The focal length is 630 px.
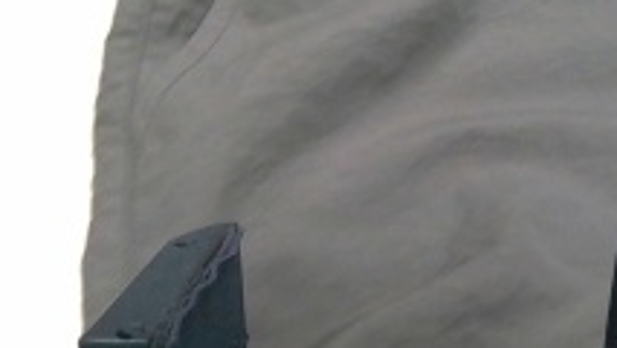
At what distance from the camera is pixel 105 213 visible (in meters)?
0.161

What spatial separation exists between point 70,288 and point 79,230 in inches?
0.62

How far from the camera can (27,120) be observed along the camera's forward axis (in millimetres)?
181

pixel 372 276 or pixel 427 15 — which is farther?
pixel 427 15

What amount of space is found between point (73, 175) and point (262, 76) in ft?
0.194

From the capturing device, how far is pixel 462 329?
6.20 inches

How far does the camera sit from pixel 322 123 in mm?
189

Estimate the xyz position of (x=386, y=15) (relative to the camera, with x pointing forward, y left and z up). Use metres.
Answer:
(0.207, -0.026, 0.050)

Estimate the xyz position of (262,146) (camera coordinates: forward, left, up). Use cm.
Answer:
(18.1, 1.2, 0.7)

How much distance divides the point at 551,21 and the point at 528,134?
0.161ft

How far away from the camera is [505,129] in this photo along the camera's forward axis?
18.8 cm

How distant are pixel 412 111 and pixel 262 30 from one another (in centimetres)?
5.3

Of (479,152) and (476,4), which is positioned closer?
(479,152)

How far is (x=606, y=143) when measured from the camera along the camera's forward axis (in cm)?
18.5

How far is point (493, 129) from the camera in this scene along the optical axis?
0.618 ft

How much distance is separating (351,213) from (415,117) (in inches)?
1.55

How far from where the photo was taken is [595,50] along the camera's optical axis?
0.206m

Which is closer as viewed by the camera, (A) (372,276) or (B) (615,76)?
(A) (372,276)

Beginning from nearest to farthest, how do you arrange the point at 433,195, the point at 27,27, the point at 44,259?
1. the point at 44,259
2. the point at 433,195
3. the point at 27,27

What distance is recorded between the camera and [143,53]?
7.71 inches

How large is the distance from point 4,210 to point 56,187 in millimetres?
13

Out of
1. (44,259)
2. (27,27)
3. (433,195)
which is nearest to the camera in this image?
(44,259)

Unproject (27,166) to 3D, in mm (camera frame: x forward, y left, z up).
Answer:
(172, 72, 1)
